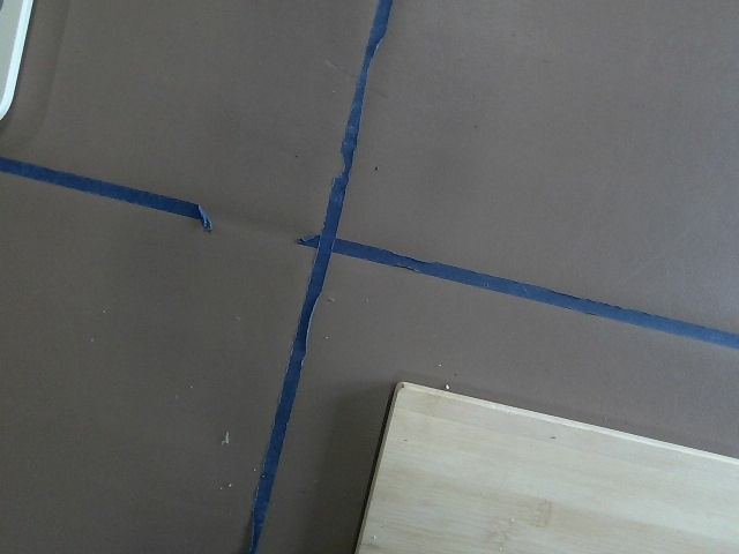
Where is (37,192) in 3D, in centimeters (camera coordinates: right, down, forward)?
(-22.5, -5.6, 36.0)

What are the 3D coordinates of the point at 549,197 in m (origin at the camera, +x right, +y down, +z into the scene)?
(0.123, -0.054, 0.370)

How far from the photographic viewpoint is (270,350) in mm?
368

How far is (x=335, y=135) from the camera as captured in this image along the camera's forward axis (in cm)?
36.4

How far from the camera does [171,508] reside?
0.368m

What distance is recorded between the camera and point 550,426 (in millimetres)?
361

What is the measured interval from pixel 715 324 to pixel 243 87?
368 millimetres

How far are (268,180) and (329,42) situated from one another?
103mm

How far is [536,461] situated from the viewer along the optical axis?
360mm

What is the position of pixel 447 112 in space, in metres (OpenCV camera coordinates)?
(0.052, -0.112, 0.366)

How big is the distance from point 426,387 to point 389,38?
0.786ft

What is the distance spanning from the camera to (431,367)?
371 mm

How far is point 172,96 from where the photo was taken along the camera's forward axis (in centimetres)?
36.1

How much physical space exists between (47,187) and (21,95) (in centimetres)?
6.4

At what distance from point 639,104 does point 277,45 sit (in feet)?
0.826

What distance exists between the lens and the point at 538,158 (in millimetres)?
369

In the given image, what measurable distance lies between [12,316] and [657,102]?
46.7cm

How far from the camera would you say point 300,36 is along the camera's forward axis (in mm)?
362
